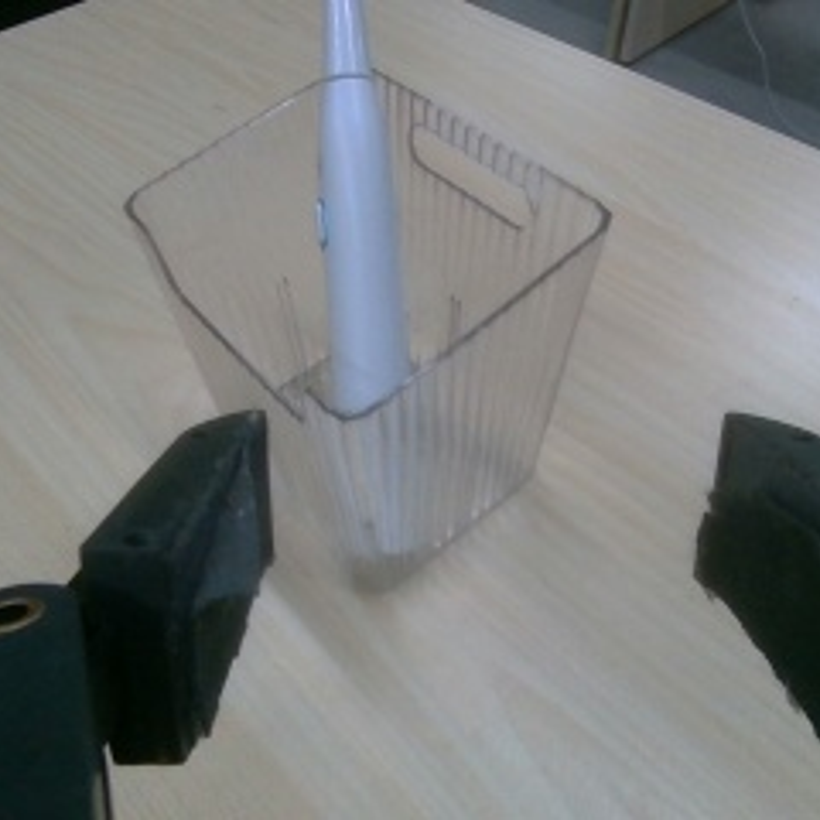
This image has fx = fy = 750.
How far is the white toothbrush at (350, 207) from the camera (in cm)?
22.0
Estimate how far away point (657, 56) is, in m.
1.759
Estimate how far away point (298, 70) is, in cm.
45.5
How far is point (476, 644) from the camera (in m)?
0.241
